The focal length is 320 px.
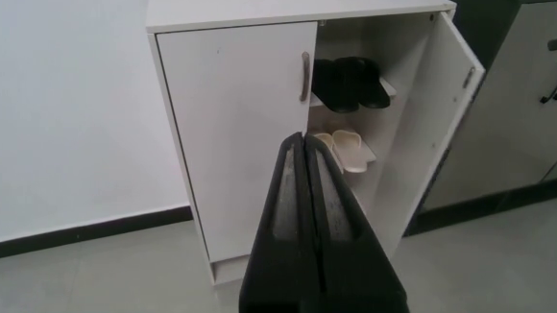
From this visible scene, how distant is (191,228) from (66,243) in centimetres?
40.3

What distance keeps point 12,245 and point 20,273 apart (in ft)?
0.29

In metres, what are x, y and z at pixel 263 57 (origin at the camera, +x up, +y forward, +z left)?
(0.158, 0.501, 0.024)

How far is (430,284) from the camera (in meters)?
1.00

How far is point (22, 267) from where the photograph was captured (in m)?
0.98

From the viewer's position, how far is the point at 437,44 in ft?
1.93

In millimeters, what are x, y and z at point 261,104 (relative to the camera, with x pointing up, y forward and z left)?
(92, 559, 30)

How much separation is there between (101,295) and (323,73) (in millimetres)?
902

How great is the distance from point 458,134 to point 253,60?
0.57m

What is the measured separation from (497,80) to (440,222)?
58.4 centimetres

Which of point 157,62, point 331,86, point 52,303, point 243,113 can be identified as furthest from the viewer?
point 52,303

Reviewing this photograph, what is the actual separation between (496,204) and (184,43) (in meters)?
1.24

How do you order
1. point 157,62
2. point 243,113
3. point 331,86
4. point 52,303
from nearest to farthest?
point 157,62 → point 243,113 → point 331,86 → point 52,303

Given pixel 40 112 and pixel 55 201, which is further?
pixel 55 201

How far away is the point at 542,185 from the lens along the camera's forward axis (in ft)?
3.98

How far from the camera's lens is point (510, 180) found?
42.21 inches

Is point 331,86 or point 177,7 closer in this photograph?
point 177,7

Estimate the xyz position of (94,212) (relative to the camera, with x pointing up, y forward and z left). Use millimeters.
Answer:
(-179, 990, 585)

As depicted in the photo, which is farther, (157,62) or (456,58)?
(456,58)

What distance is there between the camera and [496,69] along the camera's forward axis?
0.68 meters

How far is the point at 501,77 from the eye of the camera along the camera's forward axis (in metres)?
0.70

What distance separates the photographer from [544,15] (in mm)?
621

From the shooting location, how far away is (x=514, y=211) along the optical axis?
121.5 cm
